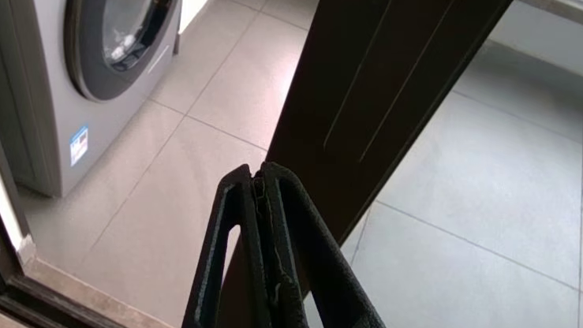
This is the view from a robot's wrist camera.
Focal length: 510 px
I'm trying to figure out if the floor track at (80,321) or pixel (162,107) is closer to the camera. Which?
the floor track at (80,321)
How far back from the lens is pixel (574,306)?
1.46 meters
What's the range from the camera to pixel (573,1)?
1.88 meters
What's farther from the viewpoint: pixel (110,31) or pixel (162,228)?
pixel (162,228)
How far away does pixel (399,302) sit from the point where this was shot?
1.34 meters
